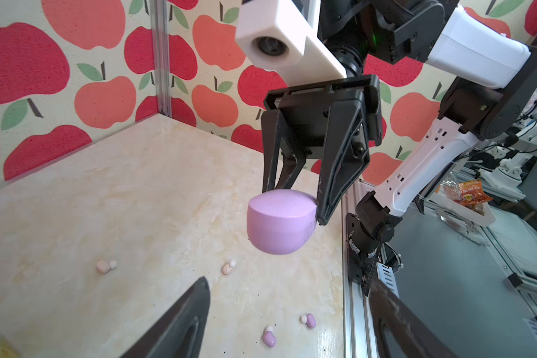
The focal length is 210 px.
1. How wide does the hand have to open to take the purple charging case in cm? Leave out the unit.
4.1
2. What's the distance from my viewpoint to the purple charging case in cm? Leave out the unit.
11.5
